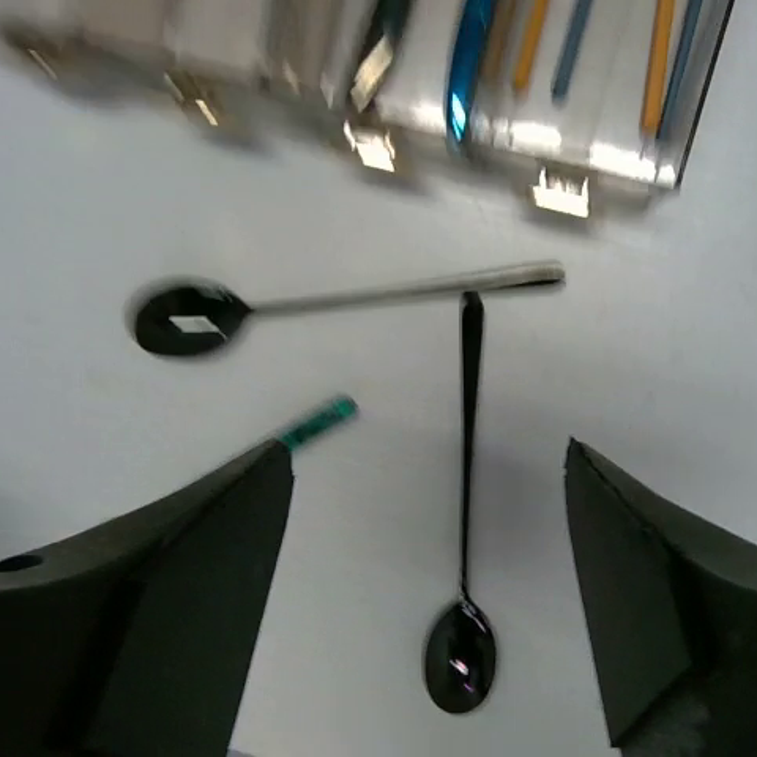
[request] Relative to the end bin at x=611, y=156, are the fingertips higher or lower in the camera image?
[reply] Lower
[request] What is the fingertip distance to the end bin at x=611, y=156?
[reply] About 0.186 metres
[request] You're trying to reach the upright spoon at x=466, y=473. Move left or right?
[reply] Right
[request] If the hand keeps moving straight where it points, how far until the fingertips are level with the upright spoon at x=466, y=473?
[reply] About 0.080 metres
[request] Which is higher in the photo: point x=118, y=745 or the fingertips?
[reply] The fingertips
